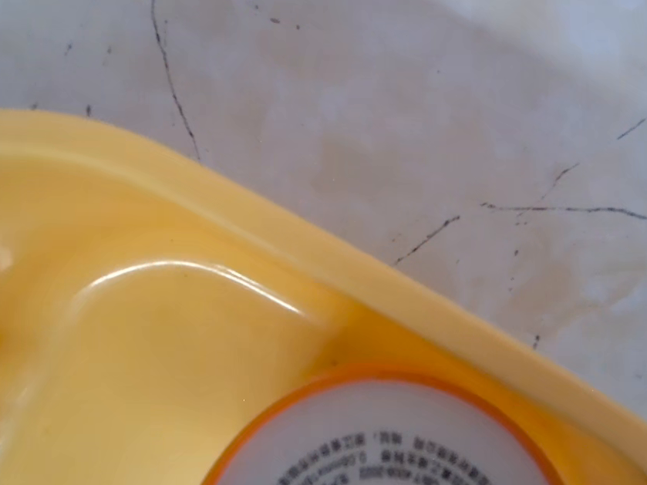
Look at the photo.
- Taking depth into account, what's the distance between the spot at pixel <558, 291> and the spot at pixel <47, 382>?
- 13.7 cm
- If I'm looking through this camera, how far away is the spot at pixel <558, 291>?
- 13.4 cm
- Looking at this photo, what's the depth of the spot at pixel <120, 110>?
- 14.7 cm
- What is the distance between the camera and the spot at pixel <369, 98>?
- 14.2 cm
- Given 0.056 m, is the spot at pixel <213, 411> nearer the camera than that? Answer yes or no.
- no
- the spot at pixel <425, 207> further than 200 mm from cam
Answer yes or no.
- no
